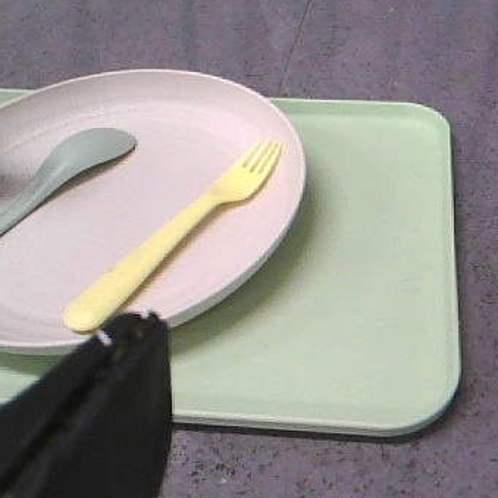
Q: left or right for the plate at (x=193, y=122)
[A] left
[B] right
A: A
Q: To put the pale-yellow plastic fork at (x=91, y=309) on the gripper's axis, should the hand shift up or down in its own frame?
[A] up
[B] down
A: B
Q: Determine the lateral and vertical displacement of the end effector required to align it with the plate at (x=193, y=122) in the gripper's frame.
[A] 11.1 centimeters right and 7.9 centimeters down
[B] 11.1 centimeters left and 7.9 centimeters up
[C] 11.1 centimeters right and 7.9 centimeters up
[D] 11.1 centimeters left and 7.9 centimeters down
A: D
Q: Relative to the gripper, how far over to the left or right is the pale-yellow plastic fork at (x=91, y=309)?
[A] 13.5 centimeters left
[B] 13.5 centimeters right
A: A
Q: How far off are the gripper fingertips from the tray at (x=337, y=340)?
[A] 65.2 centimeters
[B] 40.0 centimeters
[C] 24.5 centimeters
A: C
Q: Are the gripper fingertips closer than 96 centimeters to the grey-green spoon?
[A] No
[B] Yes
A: B
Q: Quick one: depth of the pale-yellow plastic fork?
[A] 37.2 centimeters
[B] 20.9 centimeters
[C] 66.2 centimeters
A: A
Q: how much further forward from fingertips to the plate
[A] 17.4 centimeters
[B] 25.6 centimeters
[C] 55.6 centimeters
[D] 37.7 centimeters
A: D
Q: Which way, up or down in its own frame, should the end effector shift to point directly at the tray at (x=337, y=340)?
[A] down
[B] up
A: A
